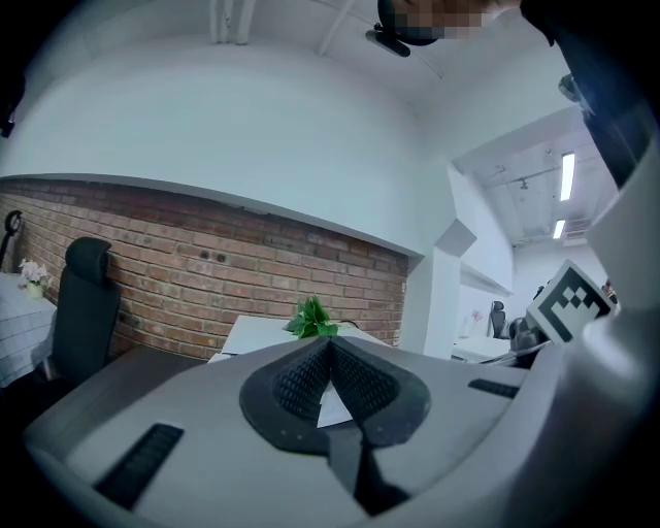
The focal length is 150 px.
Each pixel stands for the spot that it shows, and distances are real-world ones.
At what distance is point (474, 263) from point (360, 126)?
5.388 feet

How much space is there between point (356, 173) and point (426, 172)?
2.105 ft

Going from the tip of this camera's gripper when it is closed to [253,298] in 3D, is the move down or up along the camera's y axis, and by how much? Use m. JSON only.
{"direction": "down", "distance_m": 0.098}

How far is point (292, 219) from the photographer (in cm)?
69.4

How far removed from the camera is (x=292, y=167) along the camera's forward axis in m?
0.569

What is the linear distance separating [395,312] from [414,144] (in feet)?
4.282

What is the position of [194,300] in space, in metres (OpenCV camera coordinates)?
(-0.541, 0.155, 0.498)

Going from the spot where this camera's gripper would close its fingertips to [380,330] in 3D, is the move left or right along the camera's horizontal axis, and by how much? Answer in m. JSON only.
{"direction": "right", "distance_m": 0.292}

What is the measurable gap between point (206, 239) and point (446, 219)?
1.228 m

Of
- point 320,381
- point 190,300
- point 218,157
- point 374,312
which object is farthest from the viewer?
point 374,312

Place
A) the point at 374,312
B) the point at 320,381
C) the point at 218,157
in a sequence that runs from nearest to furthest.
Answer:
the point at 320,381
the point at 218,157
the point at 374,312

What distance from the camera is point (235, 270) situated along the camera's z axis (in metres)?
0.580

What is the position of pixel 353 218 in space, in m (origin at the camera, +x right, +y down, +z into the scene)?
(0.104, -0.195, 0.668)

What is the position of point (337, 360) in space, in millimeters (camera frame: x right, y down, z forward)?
(6, 67, 95)

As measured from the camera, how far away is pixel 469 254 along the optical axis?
1210 millimetres

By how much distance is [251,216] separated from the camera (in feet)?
2.025

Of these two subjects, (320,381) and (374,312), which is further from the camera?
(374,312)

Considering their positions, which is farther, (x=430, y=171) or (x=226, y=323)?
(x=430, y=171)

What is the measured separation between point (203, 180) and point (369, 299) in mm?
936

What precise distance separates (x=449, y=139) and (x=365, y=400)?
4.886 feet

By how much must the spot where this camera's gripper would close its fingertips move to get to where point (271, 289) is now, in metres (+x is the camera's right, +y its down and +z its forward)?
(-0.254, 0.063, 0.525)

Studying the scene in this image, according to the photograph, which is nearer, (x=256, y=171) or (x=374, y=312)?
(x=256, y=171)

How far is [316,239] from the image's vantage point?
737mm

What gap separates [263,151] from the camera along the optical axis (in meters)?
0.522

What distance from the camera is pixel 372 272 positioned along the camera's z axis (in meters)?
0.864

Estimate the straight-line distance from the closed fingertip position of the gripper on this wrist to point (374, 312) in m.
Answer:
0.818

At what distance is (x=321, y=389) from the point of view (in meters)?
0.090
